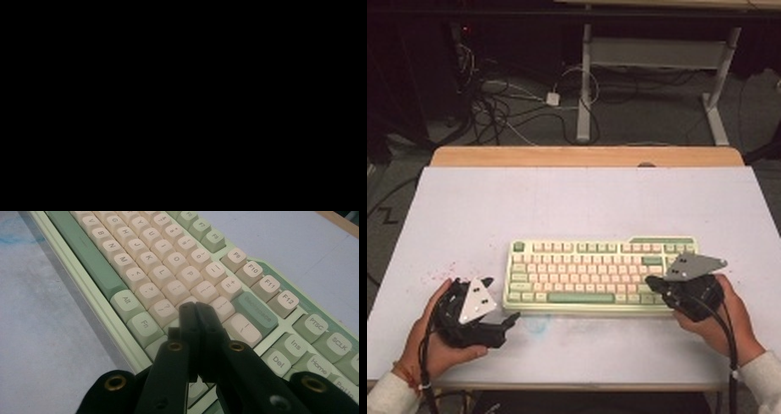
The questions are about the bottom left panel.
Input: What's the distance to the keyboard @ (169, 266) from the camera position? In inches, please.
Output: 6.2 in.
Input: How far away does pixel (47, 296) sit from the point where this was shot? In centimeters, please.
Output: 15.7 cm.
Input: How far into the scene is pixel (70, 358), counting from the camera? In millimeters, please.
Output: 135 mm.
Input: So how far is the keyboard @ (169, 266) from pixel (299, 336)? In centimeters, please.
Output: 11.5 cm.
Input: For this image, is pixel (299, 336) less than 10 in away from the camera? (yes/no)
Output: Yes.
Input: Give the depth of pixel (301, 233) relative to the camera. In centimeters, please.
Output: 27.1 cm.
